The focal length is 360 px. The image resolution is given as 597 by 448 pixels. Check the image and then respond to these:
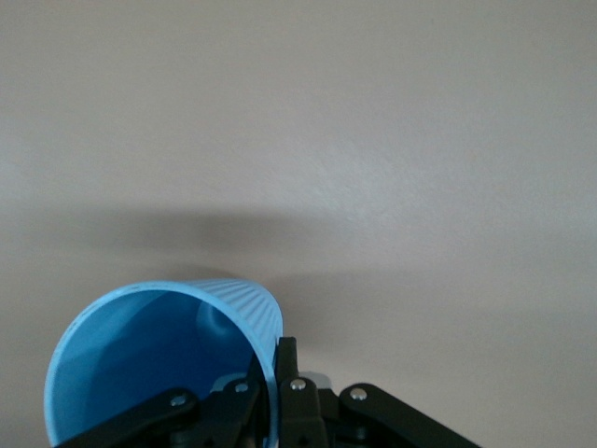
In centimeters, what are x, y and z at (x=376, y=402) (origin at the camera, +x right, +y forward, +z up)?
(2.2, 10.5, -5.2)

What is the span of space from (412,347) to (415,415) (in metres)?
0.174

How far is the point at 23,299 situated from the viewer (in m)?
0.249

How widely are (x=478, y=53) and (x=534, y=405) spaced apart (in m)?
0.260

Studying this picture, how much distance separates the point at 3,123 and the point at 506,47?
0.351 metres

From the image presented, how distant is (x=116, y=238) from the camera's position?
0.823 feet

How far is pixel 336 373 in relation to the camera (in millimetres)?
261

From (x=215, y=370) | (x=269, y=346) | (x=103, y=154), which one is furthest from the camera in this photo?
(x=103, y=154)

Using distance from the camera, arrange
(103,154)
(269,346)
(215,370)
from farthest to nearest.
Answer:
1. (103,154)
2. (215,370)
3. (269,346)

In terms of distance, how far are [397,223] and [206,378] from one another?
0.529 ft

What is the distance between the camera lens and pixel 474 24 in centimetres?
24.9

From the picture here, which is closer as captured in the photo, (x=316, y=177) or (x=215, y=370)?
(x=215, y=370)

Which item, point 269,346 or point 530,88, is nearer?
point 269,346

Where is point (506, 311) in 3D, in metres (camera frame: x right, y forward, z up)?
(0.151, 0.263, -0.063)

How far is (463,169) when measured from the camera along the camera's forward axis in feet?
0.840

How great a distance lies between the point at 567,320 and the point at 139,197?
32.2cm

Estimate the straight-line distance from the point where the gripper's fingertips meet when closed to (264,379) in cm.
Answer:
3.8

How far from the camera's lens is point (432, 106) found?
253 mm

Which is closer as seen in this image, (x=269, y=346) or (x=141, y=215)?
(x=269, y=346)

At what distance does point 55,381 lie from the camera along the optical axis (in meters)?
0.130

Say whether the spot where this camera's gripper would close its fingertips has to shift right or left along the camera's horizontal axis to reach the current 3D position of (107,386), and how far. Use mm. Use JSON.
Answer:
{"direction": "left", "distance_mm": 72}

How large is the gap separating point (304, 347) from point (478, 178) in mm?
174

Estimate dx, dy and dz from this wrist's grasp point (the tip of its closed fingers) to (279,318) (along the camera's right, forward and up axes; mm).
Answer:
(-3, 68, 0)

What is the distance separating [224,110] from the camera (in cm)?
24.9

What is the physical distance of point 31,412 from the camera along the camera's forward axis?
254mm

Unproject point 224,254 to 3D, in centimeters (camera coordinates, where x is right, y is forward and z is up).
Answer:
(-5.4, 25.4, -2.0)

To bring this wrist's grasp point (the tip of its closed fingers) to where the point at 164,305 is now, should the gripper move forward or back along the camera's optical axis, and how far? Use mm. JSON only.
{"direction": "forward", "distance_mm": 32}
